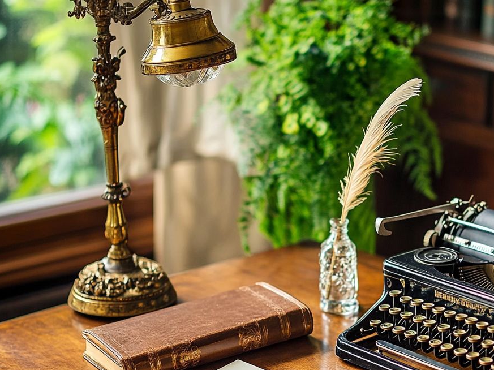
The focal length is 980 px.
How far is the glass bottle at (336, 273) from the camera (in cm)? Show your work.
Edge pixels: (338, 218), (337, 315)
Physical size: about 19.9 cm
Size in the image = sqrt((338 - 337)^2 + (315 - 218)^2) = 97 px
Distance from the camera = focal length * physical size / size in the image = 980 * 19.9 / 97 = 201.1 cm
